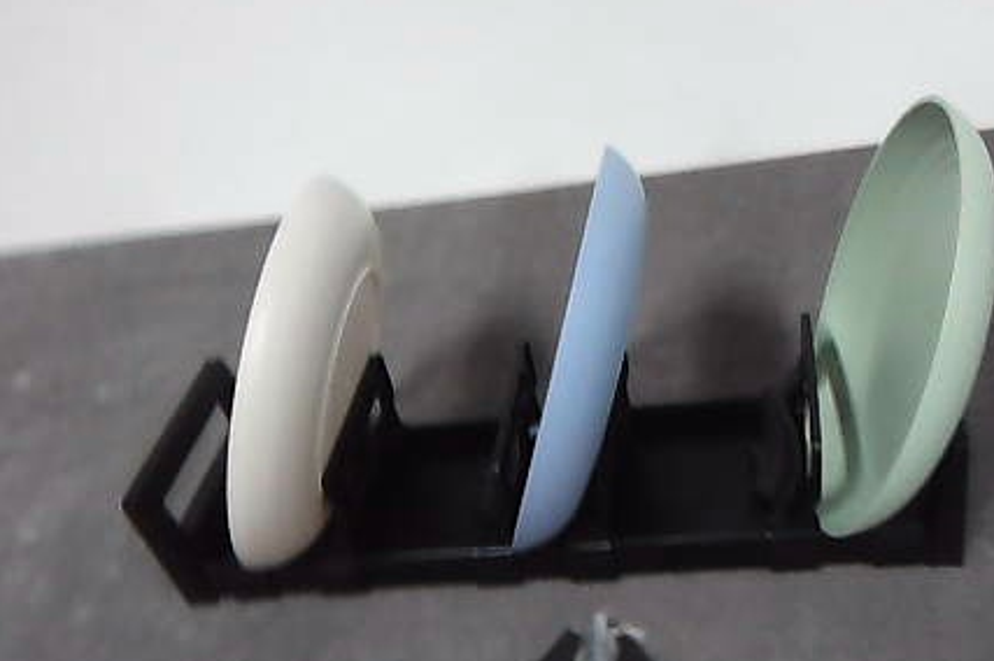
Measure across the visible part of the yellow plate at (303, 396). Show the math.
True size ~ 18.1 cm
Edge pixels: (259, 569), (346, 190)
Apparent size = sqrt((346 - 259)**2 + (569 - 190)**2) = 389 px
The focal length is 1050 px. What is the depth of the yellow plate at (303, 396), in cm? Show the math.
Depth = focal length * true size / apparent size = 1050 * 18.1 / 389 = 48.9 cm
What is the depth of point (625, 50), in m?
0.76
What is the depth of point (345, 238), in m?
0.48
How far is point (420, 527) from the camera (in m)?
0.57
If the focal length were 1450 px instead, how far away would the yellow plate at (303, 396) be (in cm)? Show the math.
Depth = focal length * true size / apparent size = 1450 * 18.1 / 389 = 67.5 cm
